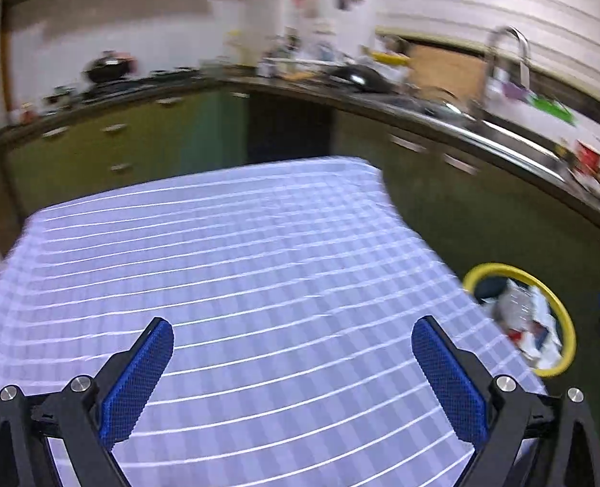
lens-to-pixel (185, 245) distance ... 14.5 in.
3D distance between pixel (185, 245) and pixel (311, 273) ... 6.7 in.
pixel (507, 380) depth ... 2.5 in.
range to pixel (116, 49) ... 51.1 in.
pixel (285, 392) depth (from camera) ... 8.9 in.
